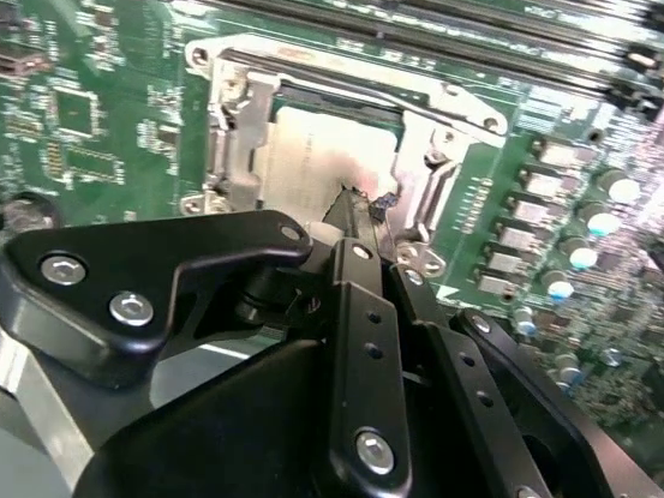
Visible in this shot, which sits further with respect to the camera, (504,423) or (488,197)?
(488,197)

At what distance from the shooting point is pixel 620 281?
6.90 inches

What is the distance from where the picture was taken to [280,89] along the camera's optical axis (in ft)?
0.484

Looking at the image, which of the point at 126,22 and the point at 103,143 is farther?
the point at 103,143

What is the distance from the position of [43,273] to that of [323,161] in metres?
0.100

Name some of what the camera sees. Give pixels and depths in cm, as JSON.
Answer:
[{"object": "cpu", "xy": [321, 159], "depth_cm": 15.6}, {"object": "green motherboard", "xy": [81, 111], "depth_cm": 16.5}]

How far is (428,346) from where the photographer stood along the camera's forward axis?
3.81 inches

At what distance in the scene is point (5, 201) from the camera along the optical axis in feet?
0.607

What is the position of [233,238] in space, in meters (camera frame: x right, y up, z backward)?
(-0.021, 0.002, -0.102)

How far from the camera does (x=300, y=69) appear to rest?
0.146 metres

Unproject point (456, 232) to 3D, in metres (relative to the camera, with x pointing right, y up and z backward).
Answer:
(0.045, 0.006, -0.172)

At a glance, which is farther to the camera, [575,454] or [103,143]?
[103,143]

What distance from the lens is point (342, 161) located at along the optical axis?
0.155 meters

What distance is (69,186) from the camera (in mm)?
182

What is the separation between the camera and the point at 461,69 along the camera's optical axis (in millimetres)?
142

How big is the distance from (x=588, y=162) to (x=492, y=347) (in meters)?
0.081

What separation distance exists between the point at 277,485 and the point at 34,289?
0.148 ft

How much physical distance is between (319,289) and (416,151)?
65mm
